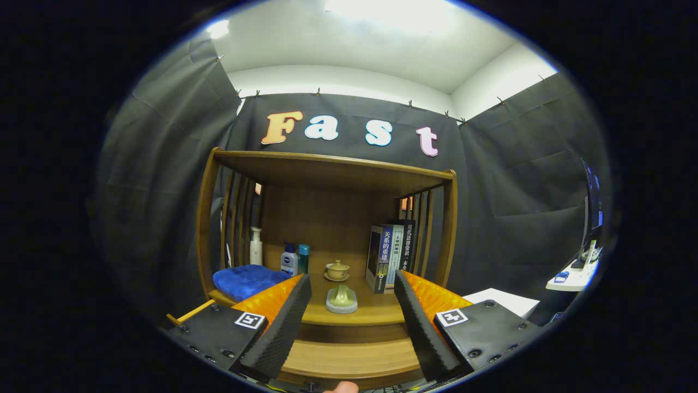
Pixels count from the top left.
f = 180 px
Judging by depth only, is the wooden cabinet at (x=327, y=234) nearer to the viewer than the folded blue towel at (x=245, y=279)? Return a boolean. False
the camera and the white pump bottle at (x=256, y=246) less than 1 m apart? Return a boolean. True
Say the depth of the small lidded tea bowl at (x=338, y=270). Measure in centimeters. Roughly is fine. 57 cm
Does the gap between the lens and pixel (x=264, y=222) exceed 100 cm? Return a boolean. False
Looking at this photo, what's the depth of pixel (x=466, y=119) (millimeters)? 1404 mm
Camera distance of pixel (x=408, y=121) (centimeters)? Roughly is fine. 121 cm
